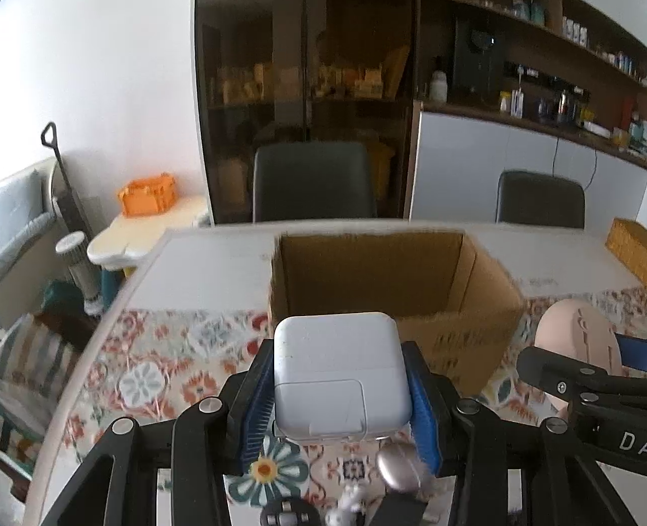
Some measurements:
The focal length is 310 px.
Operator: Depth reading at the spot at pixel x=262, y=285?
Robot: 525 mm.
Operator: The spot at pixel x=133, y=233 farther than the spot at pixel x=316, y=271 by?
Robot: 881 mm.
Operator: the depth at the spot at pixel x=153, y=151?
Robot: 1445 mm.
